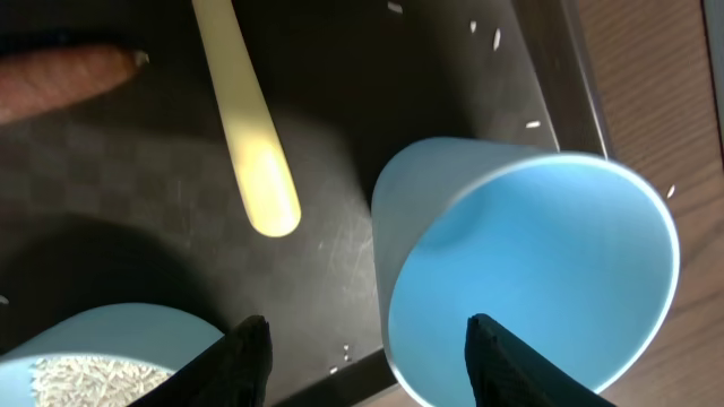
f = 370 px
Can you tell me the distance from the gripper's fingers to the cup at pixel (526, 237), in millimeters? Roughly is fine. ~74 mm
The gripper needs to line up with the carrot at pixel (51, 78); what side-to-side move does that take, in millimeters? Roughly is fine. left 103 mm
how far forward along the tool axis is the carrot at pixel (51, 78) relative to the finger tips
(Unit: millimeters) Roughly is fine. ~55 mm
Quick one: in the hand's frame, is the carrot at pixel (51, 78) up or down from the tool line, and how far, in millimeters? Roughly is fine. up 57 mm
